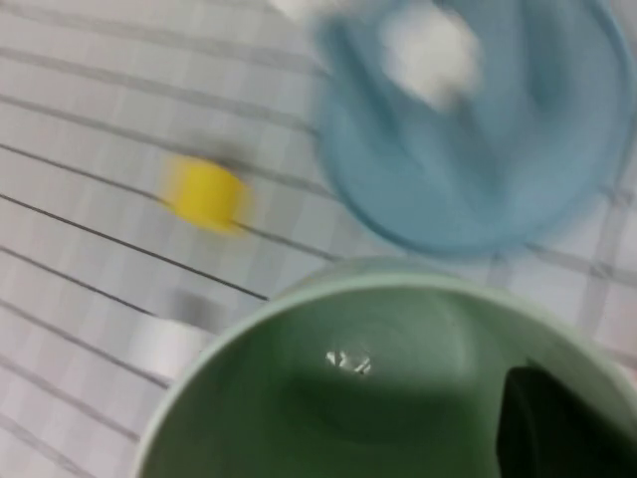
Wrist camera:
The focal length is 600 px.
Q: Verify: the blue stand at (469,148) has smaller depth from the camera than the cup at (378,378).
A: No
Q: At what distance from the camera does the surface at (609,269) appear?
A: Around 13.0 inches
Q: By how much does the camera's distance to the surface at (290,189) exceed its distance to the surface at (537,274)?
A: Around 2.8 inches
